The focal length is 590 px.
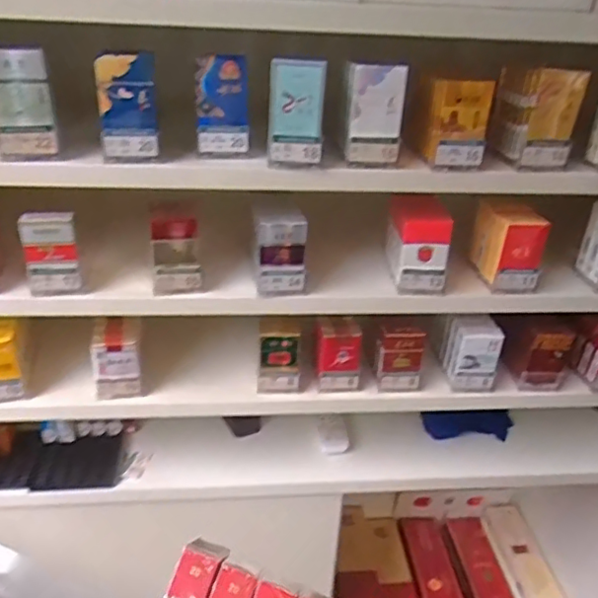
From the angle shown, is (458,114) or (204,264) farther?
(204,264)

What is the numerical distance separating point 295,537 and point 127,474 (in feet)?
0.967

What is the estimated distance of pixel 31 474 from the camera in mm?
890

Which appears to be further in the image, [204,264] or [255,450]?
[255,450]

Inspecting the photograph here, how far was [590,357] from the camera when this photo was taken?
0.871 m

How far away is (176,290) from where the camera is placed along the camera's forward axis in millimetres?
730

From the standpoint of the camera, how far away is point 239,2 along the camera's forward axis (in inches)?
25.02

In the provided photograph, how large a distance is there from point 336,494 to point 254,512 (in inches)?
5.41

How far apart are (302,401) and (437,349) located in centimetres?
22.5

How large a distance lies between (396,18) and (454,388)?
0.504 m

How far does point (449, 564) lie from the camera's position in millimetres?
1431

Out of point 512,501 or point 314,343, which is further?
point 512,501

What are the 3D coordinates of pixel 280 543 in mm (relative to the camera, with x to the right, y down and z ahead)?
(-30, 404, 969)

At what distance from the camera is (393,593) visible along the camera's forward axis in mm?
1329

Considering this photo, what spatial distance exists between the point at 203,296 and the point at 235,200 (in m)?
0.135

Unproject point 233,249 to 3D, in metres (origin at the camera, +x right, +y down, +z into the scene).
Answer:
(-0.092, -0.070, 0.822)

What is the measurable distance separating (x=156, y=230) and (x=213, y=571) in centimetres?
45.7

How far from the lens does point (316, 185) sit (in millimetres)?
696

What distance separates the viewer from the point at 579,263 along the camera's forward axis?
0.818 m

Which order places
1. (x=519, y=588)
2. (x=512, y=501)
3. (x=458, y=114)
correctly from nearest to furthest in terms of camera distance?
(x=458, y=114) → (x=519, y=588) → (x=512, y=501)

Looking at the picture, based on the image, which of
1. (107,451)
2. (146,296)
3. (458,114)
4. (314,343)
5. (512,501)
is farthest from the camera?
(512,501)

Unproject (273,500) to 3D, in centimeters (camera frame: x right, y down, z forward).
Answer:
(-4.1, 33.0, 95.8)

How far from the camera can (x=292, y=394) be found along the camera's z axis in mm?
839
